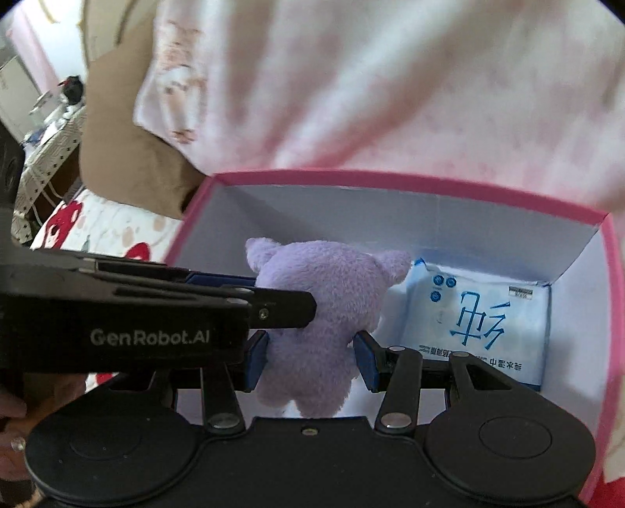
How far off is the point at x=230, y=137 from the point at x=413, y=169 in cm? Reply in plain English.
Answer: The estimated distance from the point at x=230, y=137 to the point at x=413, y=169 is 16.4cm.
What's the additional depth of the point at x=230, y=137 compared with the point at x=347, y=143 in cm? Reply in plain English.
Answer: The camera's distance to the point at x=230, y=137 is greater than its distance to the point at x=347, y=143 by 4.0cm.
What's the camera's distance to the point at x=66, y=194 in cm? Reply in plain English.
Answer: The point at x=66, y=194 appears at a camera distance of 68.1cm.
